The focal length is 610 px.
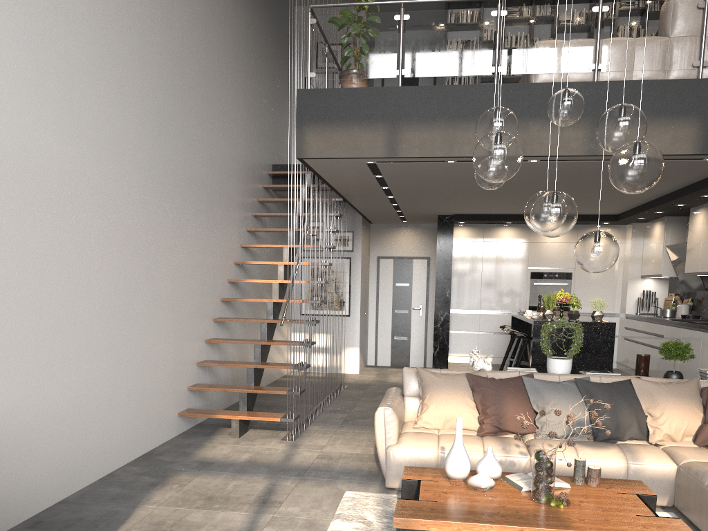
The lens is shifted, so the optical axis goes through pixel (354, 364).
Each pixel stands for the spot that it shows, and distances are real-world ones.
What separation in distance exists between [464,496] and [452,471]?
0.19 meters

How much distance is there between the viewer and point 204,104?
6.35 metres

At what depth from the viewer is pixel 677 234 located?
8.43 meters

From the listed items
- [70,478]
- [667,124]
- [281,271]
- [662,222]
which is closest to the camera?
[70,478]

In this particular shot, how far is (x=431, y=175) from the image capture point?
20.4ft

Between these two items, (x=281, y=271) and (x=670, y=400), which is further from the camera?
(x=281, y=271)

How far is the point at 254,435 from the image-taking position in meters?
6.06

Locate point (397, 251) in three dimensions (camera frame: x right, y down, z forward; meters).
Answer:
(0.80, -2.09, 11.21)

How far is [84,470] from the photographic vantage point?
4.44 m

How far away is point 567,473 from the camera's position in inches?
166

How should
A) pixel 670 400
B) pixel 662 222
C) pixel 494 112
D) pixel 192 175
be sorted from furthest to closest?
pixel 662 222 → pixel 192 175 → pixel 670 400 → pixel 494 112

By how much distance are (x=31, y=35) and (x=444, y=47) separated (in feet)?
10.8

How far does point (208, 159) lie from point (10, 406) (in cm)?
381

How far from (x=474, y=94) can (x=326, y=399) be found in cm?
411

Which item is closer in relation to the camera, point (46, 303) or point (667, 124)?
point (46, 303)

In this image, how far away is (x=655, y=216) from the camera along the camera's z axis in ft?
27.9

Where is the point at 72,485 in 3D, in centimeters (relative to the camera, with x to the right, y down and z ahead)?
(-200, 86, 430)

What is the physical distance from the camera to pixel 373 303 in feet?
37.4

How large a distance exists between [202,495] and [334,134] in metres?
3.32

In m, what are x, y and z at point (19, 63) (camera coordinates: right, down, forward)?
(-1.99, -1.79, 3.60)

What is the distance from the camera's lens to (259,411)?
284 inches

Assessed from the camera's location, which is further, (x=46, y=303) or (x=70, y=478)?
(x=70, y=478)

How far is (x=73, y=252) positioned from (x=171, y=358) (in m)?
1.76
